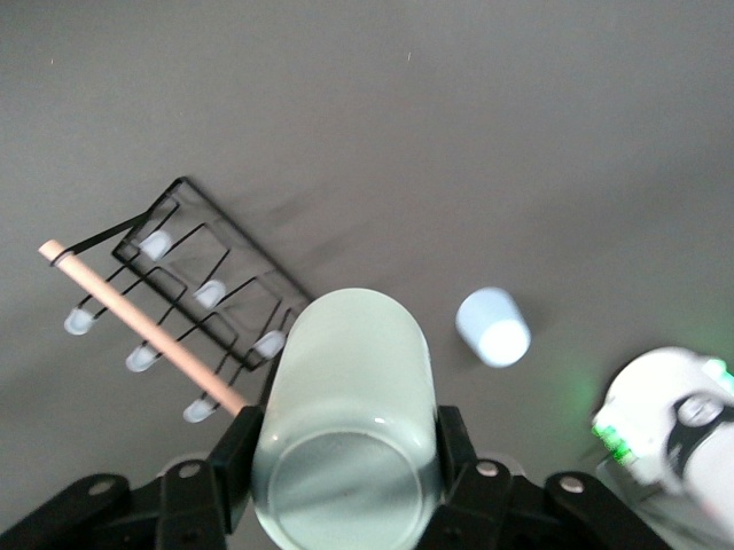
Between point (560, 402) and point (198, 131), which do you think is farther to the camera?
point (560, 402)

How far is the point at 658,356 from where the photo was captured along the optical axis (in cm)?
61.2

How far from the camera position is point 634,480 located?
657 millimetres

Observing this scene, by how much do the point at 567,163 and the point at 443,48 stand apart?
200 millimetres

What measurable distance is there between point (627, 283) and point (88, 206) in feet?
2.242

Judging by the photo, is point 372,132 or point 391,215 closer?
point 372,132

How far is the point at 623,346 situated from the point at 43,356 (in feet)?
2.569

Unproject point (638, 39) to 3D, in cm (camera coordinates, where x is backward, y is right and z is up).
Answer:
(-49.2, 30.0, 26.6)

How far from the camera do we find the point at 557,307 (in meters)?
0.593

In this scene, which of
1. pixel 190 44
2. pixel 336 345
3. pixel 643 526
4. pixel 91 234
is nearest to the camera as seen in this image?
pixel 643 526

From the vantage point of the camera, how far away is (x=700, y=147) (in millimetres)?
535

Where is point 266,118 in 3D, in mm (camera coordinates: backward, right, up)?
(-496, -116, 177)

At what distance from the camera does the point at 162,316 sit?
1.837 ft

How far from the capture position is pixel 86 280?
0.367m

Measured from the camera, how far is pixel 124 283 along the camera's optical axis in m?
0.545

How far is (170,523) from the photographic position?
0.088 metres

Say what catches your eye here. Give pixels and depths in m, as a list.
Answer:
- light blue cup (493, 327): 0.501 m
- mint cup (344, 378): 0.139 m

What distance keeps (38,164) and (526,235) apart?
581 mm
